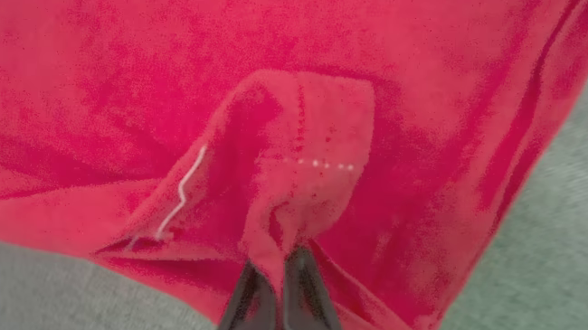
<question>which one closer to camera, the surface at 91,88 or the surface at 493,80?</question>
<answer>surface at 493,80</answer>
<question>What's the z-distance of the surface at 31,148 from the camera in millimeters? Number only.</question>
<answer>144</answer>
<question>How far away from the viewer does the surface at 50,91 sit in millimeters? Number only.</question>
<answer>142</answer>
<question>From where this photo was taken, how far away is the surface at 150,10 in millimeters? Number only.</question>
<answer>136</answer>
<question>From the camera, how far is the surface at 61,44 in millimeters? Number only.</question>
<answer>142</answer>
<question>Tell me the distance from the camera to the surface at 569,154. [millimeters] Number only.</question>
<answer>111</answer>
<question>What distance separates the surface at 31,148 from the surface at 50,91 in millimeters? Number only.</question>
<answer>20</answer>
